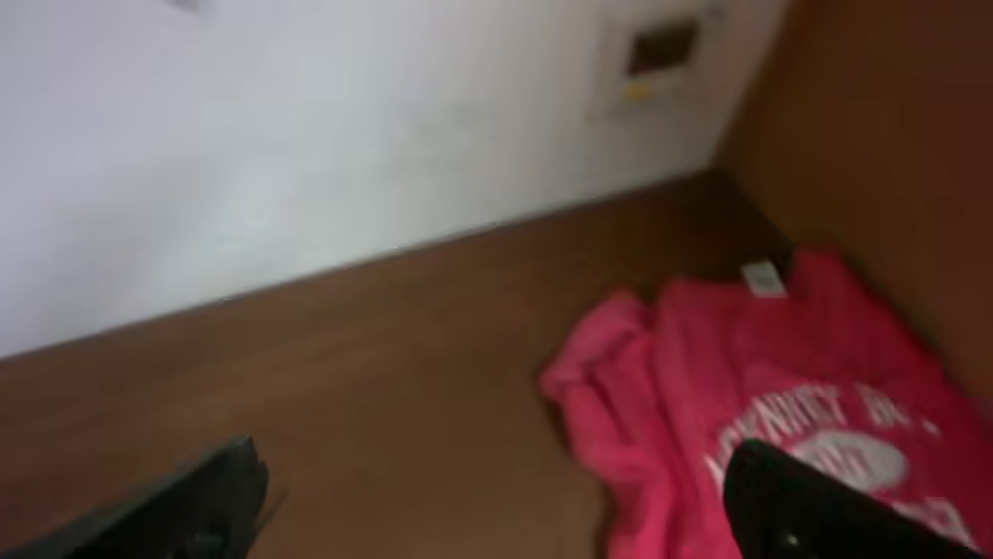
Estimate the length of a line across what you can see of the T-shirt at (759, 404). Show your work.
True size ≈ 40.9 cm
Opposite edges: (562, 409), (966, 399)
Size in the image = √((966 − 562)² + (409 − 399)²) = 404 px
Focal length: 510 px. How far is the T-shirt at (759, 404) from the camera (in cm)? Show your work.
Depth = focal length × true size / size in the image = 510 × 40.9 / 404 = 51.6 cm
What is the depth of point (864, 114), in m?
0.506
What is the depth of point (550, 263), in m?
0.635
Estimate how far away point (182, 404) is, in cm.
52.8
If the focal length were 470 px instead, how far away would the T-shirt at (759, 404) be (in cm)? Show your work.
Depth = focal length × true size / size in the image = 470 × 40.9 / 404 = 47.6 cm
